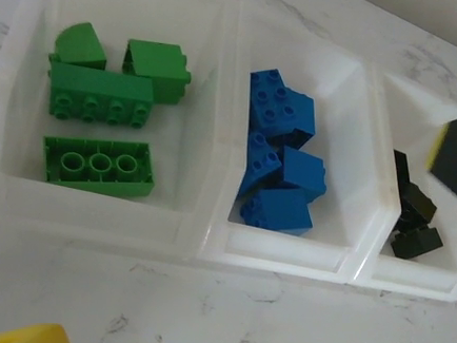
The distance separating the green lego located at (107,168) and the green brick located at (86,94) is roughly 4.8 centimeters.
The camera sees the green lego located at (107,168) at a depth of 26.5 centimeters.
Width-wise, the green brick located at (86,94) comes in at 3.4 centimeters.
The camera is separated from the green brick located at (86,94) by 26.1 centimeters.
